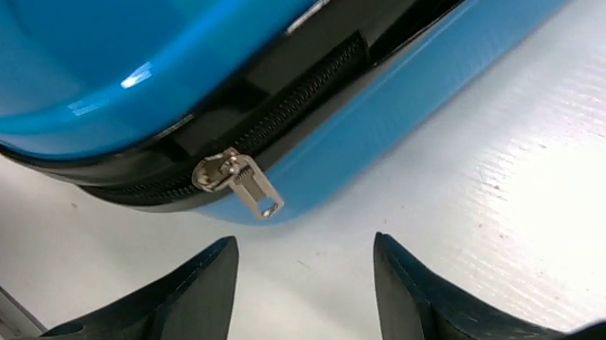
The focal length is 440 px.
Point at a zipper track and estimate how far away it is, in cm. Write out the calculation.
Position in the image: (346, 61)
Opposite edges: (121, 203), (368, 63)
Size in pixels = √((368 - 121)² + (203 - 63)²) = 284 px
Physical size ≈ 9.4 cm
Depth = focal length · physical size / size in pixels = 440 · 9.4 / 284 = 14.6 cm
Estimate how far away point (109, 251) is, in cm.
27.4
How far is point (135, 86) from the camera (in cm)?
11.2
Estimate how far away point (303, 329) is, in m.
0.23
